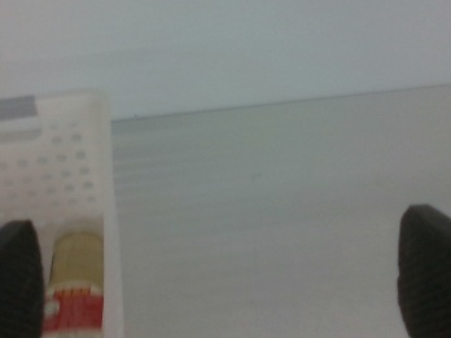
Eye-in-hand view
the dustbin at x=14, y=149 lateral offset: Left 15.2 centimeters
